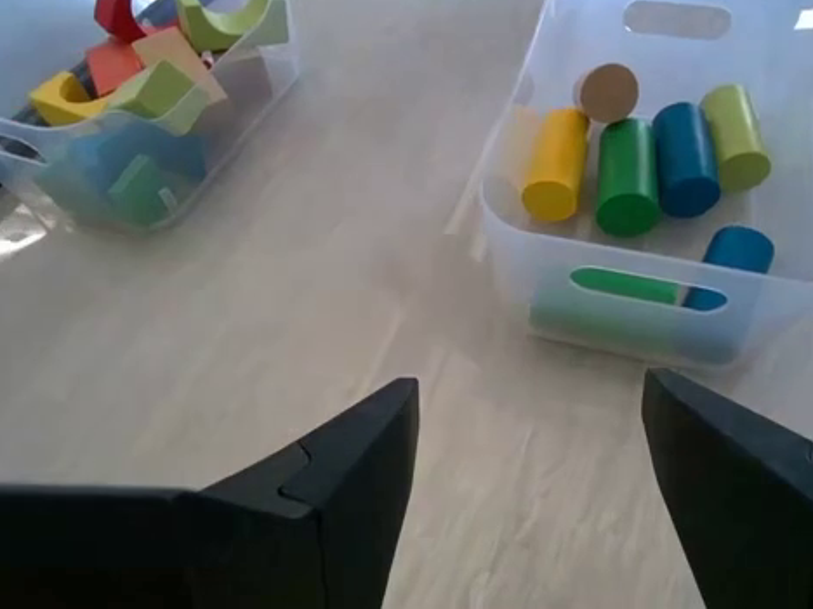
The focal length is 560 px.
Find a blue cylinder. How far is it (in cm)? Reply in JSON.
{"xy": [685, 143], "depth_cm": 29.1}
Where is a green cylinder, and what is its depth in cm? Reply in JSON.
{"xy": [626, 216], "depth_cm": 28.1}
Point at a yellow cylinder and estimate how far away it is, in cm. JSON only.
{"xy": [553, 183], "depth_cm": 28.3}
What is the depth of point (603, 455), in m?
0.236
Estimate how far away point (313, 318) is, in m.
0.281
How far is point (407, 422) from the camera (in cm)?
9.0
